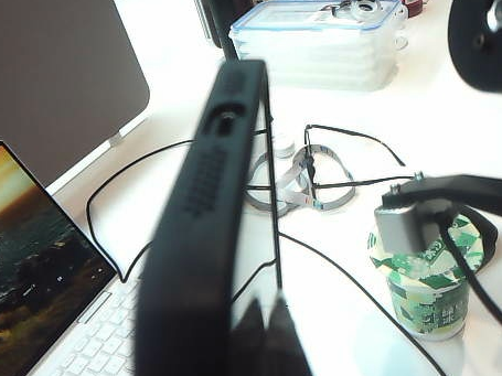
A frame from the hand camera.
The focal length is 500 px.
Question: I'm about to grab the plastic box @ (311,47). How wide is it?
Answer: 161 millimetres

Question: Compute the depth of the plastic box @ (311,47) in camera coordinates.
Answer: 831 millimetres

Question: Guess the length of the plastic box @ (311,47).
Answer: 281 millimetres

